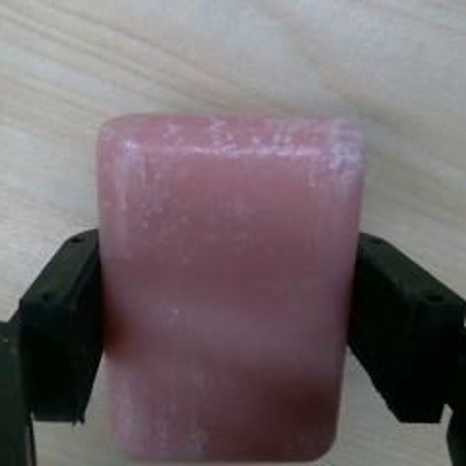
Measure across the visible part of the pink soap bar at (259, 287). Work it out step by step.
Real size ~ 4.8 cm
Edge pixels: (103, 287), (350, 287)
Size in the image = 350 - 103 = 247 px
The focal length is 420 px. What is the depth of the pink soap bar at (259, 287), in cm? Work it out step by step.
Depth = focal length * real size / size in the image = 420 * 4.8 / 247 = 8.2 cm
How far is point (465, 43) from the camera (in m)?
0.10
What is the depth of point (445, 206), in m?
0.11
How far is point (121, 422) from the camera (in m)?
0.09
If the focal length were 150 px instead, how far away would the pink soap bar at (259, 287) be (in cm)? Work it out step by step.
Depth = focal length * real size / size in the image = 150 * 4.8 / 247 = 2.9 cm
